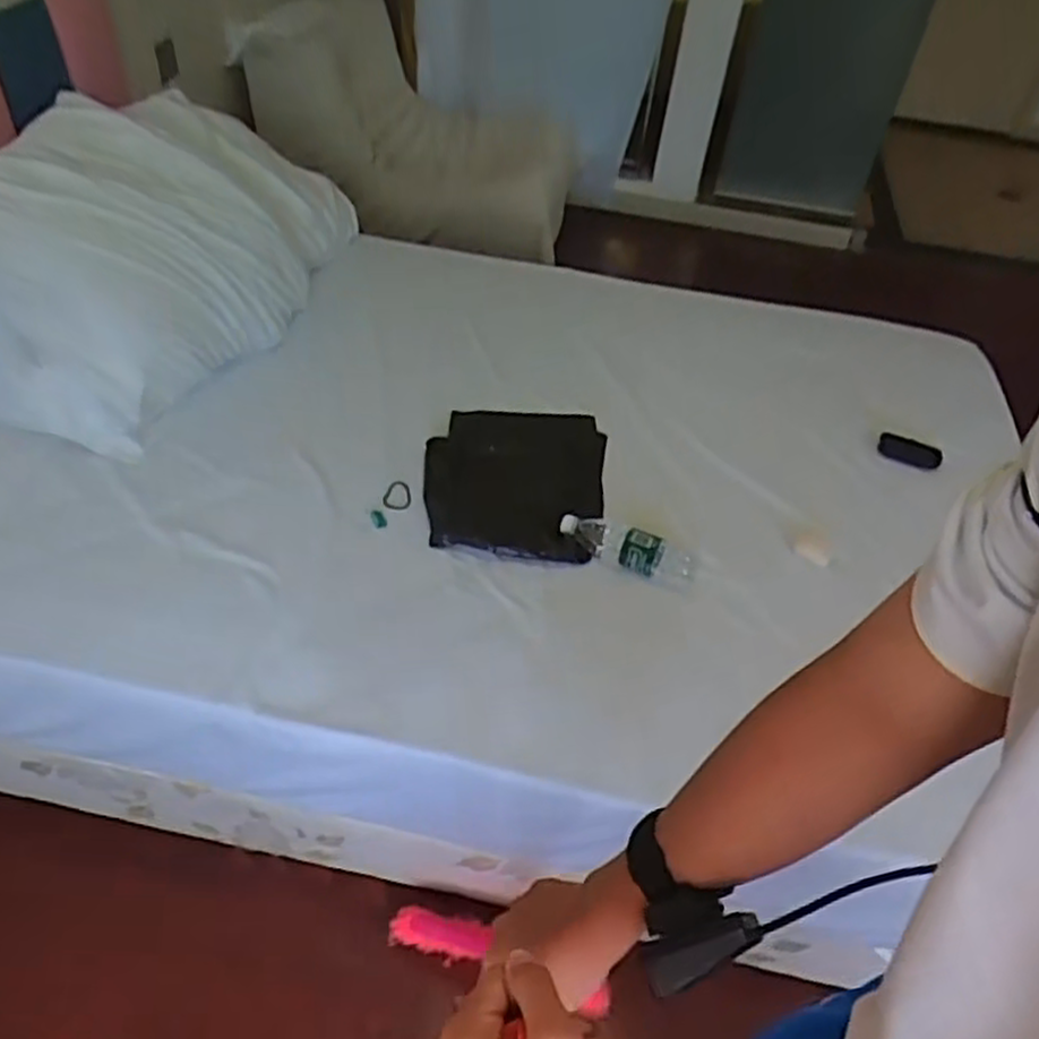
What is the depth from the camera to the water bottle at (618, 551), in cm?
131.1
